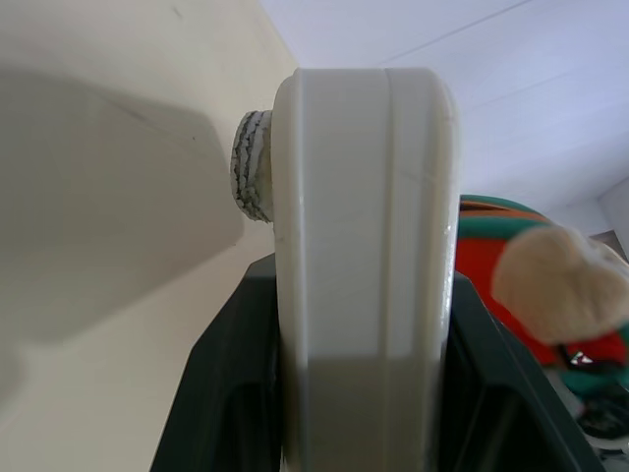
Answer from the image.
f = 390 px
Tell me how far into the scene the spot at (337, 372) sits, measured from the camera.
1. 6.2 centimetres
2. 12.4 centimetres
1
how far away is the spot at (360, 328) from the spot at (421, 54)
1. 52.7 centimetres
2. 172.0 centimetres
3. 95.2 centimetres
1
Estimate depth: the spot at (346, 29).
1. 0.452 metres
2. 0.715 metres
1
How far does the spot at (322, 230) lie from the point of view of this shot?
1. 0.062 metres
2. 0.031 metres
1
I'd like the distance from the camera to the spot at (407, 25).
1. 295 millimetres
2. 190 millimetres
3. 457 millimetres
3
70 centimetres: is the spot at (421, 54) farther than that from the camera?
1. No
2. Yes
1
